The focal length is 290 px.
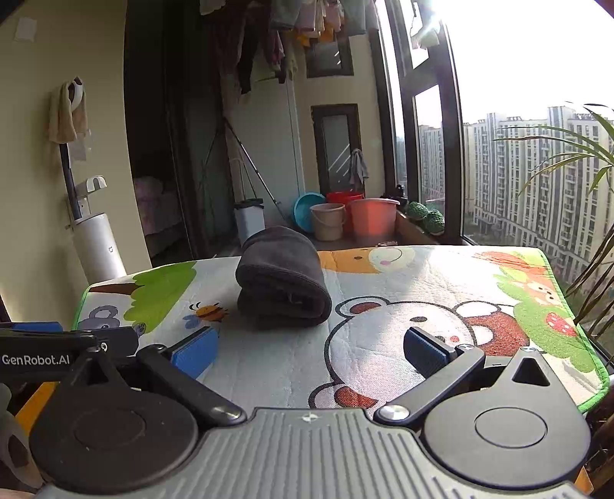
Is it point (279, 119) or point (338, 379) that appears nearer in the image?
point (338, 379)

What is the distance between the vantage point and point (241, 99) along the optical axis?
2.323m

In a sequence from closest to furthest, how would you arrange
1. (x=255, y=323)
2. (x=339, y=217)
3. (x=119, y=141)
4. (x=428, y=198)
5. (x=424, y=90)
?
(x=255, y=323) → (x=119, y=141) → (x=424, y=90) → (x=428, y=198) → (x=339, y=217)

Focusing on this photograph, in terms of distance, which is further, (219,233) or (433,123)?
(219,233)

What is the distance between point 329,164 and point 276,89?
88.1 centimetres

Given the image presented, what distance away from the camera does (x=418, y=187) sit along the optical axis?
76.64 inches

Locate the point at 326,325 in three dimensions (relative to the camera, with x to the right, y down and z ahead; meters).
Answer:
(0.020, 0.079, 0.346)

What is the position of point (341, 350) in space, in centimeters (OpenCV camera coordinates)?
(3.3, 9.6, 30.0)

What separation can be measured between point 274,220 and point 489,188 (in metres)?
1.951

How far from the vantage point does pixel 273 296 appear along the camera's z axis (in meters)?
0.338

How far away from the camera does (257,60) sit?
196.7 cm

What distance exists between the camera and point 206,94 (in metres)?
2.162

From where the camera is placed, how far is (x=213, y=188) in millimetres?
2540

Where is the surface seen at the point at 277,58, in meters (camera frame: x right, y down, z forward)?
(-0.220, -1.346, 1.567)

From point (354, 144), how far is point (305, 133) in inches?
18.35

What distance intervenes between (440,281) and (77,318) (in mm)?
607

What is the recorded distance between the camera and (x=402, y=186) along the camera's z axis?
2.394 meters

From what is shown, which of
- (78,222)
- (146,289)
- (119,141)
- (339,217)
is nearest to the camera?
(146,289)

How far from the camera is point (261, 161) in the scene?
2541 mm

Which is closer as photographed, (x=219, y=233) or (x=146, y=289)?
(x=146, y=289)

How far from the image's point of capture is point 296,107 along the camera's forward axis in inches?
94.51

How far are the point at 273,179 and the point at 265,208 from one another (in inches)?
11.06

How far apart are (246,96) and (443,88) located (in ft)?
6.041
